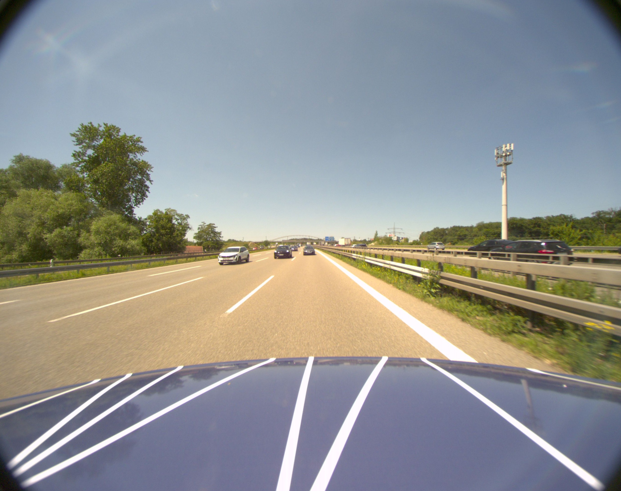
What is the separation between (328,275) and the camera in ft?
38.5

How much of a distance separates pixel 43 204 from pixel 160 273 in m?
37.2

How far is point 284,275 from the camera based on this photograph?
1243 centimetres

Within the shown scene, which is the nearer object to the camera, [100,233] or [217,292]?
[217,292]

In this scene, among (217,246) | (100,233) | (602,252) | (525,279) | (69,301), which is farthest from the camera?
(217,246)

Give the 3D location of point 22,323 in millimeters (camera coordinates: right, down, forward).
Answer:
(-6935, 1806, 5223)

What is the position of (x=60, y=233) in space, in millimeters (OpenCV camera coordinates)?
(-38026, -2167, 33002)

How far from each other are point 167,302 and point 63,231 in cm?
4320

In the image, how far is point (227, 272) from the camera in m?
14.6

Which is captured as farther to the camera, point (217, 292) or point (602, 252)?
point (602, 252)

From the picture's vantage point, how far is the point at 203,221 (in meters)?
75.5

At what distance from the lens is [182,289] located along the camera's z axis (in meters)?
8.93

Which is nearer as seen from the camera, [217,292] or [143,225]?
[217,292]

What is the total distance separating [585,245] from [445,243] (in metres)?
30.4

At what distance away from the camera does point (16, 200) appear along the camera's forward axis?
118 feet

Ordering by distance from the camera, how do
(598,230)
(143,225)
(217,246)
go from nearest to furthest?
1. (598,230)
2. (143,225)
3. (217,246)

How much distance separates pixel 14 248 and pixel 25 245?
8.46 feet

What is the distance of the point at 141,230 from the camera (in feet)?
165

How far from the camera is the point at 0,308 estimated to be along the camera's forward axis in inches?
264

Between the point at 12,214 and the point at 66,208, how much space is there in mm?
6346

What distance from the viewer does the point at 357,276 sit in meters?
10.9

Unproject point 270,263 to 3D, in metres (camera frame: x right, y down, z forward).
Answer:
(-3.83, 1.47, 20.44)

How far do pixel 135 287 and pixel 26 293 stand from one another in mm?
4241
